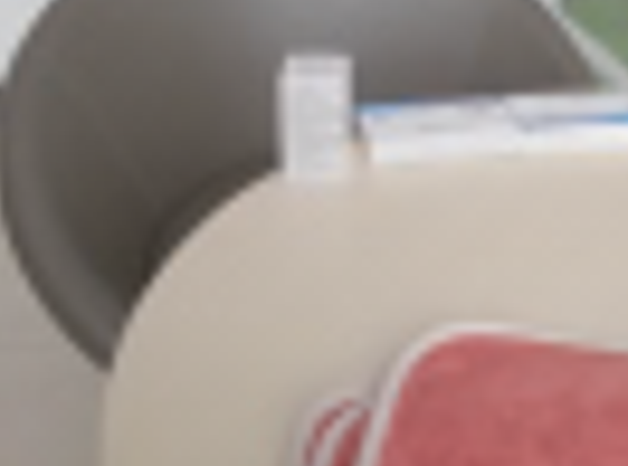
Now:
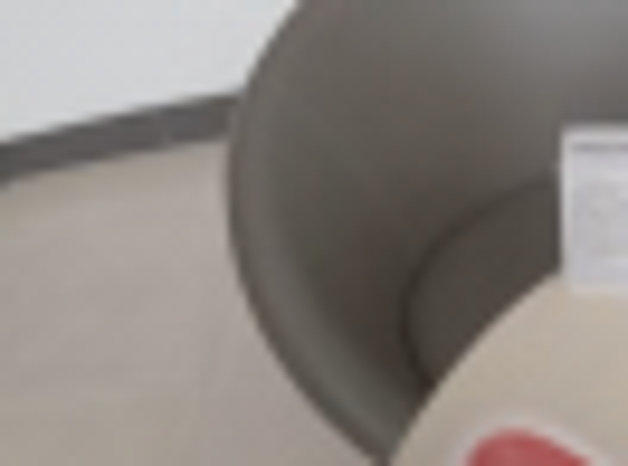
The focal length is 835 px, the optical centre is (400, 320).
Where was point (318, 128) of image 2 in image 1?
[77, 94]
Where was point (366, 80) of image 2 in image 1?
[122, 53]
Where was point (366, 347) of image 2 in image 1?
[113, 285]
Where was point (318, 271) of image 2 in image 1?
[72, 218]
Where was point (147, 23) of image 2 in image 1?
out of view
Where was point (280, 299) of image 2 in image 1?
[38, 240]
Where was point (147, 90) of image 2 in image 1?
out of view
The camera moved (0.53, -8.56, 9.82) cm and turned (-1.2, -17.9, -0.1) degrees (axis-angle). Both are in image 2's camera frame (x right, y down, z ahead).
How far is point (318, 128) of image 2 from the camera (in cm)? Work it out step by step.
Match in image 1: (77, 94)
Lens distortion: too large to triangulate
Depth by eye ≈ 94.8 cm
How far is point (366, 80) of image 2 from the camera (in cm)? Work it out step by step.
Match in image 1: (122, 53)
Lens distortion: too large to triangulate
Depth by eye ≈ 97.6 cm
